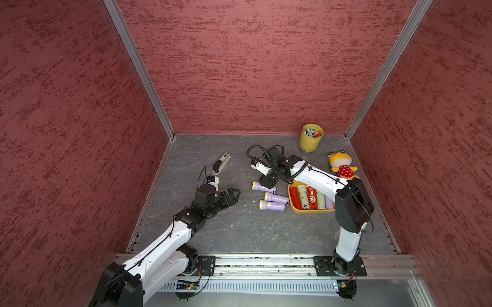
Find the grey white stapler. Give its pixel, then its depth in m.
(225, 158), 1.067 m
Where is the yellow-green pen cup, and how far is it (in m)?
(311, 135), 1.050 m
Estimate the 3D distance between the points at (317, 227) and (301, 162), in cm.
40.8
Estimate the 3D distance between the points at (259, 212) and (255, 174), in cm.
22.3
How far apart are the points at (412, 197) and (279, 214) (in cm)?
56.7
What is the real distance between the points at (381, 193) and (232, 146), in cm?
85.7
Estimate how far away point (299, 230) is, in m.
0.853
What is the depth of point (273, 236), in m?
0.836
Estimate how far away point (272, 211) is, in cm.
90.2
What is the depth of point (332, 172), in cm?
102.7
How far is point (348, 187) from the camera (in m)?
0.522
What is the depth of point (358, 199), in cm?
53.9
